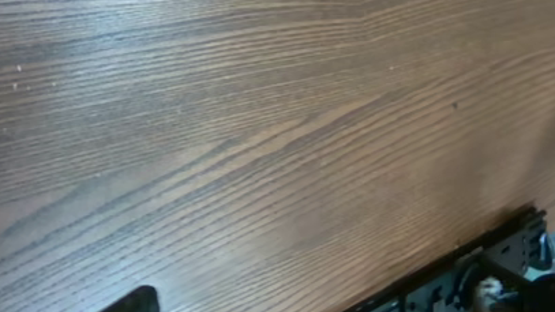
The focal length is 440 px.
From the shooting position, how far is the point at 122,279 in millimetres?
336

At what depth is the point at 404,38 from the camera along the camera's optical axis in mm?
399

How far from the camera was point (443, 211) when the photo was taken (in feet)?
1.556

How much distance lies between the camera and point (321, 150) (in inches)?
15.21

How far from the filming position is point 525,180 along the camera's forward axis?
53.2 cm

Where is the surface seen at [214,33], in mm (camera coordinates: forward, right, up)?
(325, -44, 88)

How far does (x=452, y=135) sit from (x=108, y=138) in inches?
13.06

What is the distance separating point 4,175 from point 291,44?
0.214m

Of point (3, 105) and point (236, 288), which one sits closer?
point (3, 105)

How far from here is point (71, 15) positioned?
0.934 feet

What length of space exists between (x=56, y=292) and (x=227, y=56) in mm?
202

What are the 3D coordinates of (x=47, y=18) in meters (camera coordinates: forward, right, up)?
(0.280, -0.137, 0.083)

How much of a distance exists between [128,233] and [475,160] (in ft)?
1.194

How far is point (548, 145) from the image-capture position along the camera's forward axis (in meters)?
0.538

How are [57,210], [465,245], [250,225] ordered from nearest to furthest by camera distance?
[57,210] → [250,225] → [465,245]

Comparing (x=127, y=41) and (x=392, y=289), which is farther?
(x=392, y=289)

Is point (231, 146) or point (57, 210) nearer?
point (57, 210)

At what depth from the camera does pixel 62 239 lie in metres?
0.312

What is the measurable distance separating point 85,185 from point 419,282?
13.00 inches

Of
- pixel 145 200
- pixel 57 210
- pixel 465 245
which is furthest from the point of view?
pixel 465 245

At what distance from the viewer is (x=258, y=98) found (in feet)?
1.148

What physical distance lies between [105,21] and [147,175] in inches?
4.19

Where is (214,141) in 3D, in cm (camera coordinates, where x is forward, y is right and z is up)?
(34.3, -4.6, 1.1)
